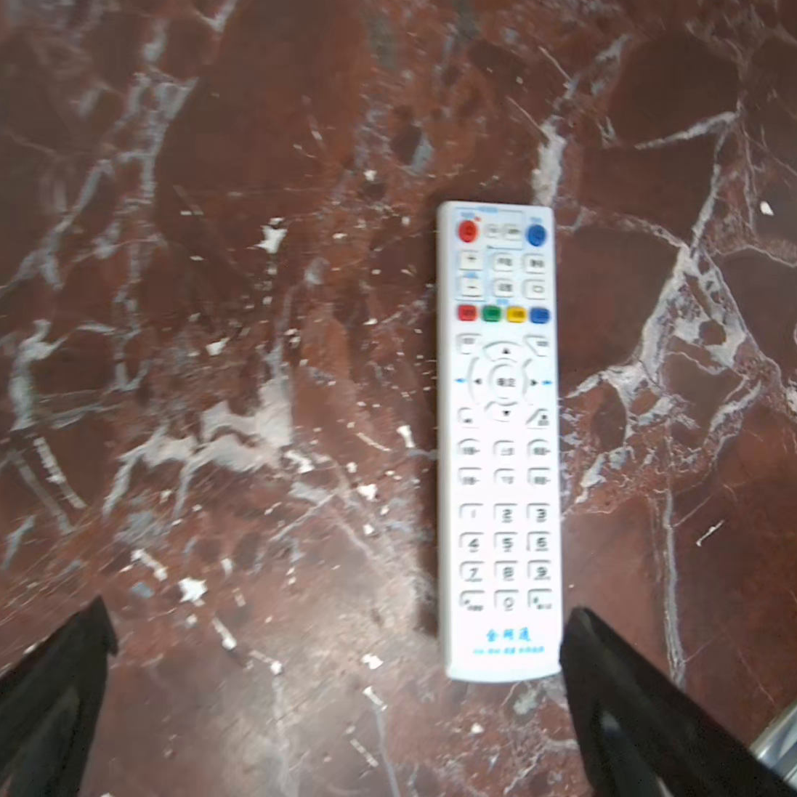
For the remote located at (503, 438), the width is 51 millimeters.
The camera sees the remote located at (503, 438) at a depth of 203 millimeters.
